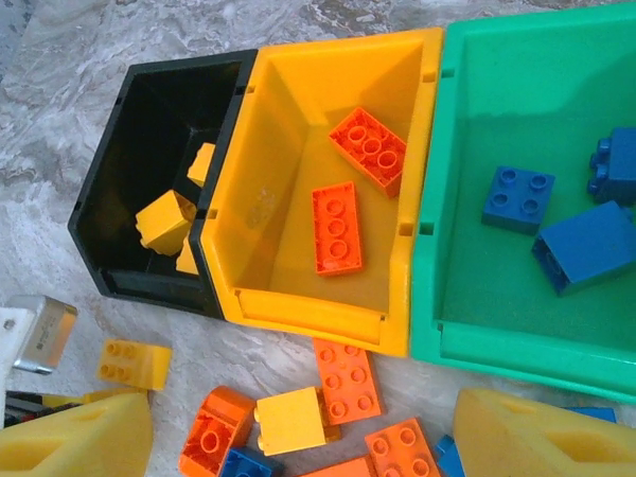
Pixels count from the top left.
Q: How should I move — left/right, up/down — so the gripper aims at the black bin at (139, 127)? A rough figure will do. Answer in a sentence.
A: To center the black bin at (139, 127) on the tool axis, the gripper moves 13 cm left and 2 cm up.
Q: How far ahead of the fingertips is the yellow-orange bin at (276, 160), measured along the gripper's pointing direction? A rough figure will do. Answer in a sentence.
A: Projected onto the approach axis, the distance from the fingertips to the yellow-orange bin at (276, 160) comes to 23 cm.
Q: Which way is the yellow-orange bin at (276, 160) from the gripper, left or right? Answer in a sentence.
A: The lateral correction needed for the yellow-orange bin at (276, 160) is to the left.
